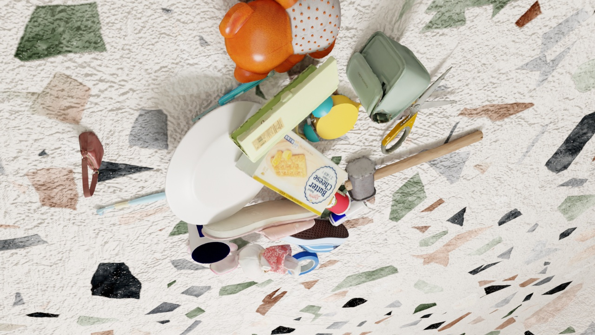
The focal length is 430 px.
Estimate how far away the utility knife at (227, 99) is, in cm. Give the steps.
Edges: (192, 120), (274, 72)
Actual size across the line of sight ≈ 15.6 cm
Size in the image = √((274 - 192)² + (120 - 72)²) = 95 px
Distance = focal length × actual size / size in the image = 430 × 15.6 / 95 = 70.6 cm
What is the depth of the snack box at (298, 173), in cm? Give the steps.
Edges: (244, 154), (334, 212)
Actual size across the line of sight ≈ 19.6 cm
Size in the image = √((334 - 244)² + (212 - 154)²) = 107 px
Distance = focal length × actual size / size in the image = 430 × 19.6 / 107 = 78.8 cm
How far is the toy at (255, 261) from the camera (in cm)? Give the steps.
Edges: (209, 265), (300, 265)
Actual size across the line of sight ≈ 21.0 cm
Size in the image = 300 - 209 = 91 px
Distance = focal length × actual size / size in the image = 430 × 21.0 / 91 = 99.2 cm
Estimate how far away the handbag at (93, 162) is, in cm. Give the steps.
Edges: (86, 131), (91, 195)
Actual size across the line of sight ≈ 10.2 cm
Size in the image = √((91 - 86)² + (195 - 131)²) = 64 px
Distance = focal length × actual size / size in the image = 430 × 10.2 / 64 = 68.5 cm
